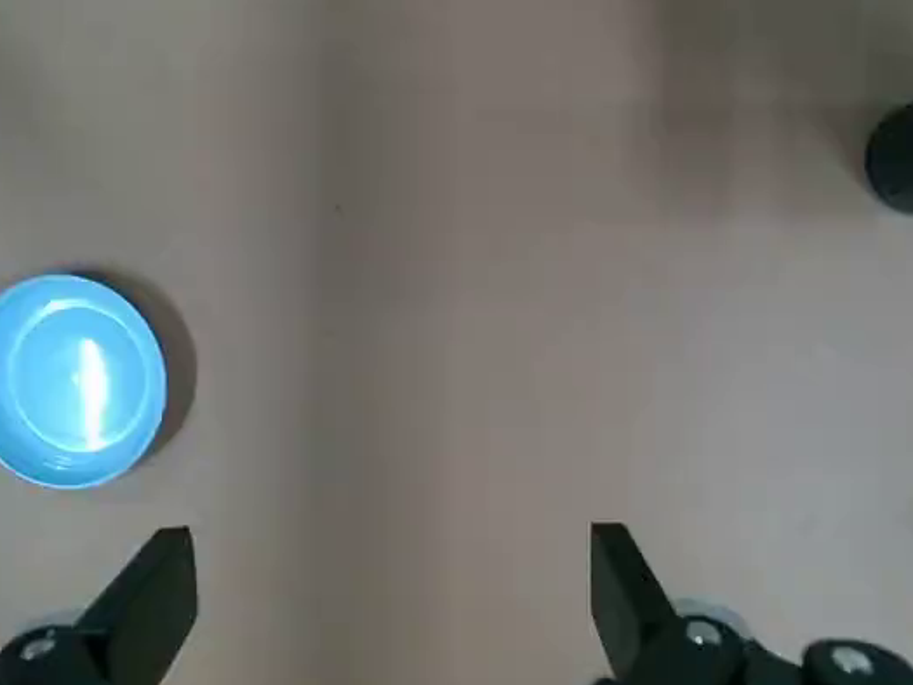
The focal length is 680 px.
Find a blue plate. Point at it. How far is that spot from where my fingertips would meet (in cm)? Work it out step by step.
Where the fingertips would meet: pixel (398, 527), depth ≈ 15.6 cm
Blue plate: pixel (63, 367), depth ≈ 64.4 cm
Forward = object depth - fingertip depth = 64.4 - 15.6 = 48.8 cm
Right of the fingertips ≈ -34.9 cm
Down from the fingertips ≈ 1.9 cm
Distance = √(forward² + right² + down²) = √(48.8² + (-34.9)² + 1.9²) = 60.0 cm
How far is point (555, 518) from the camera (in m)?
0.610
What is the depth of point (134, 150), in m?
0.629
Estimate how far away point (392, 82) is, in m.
0.605
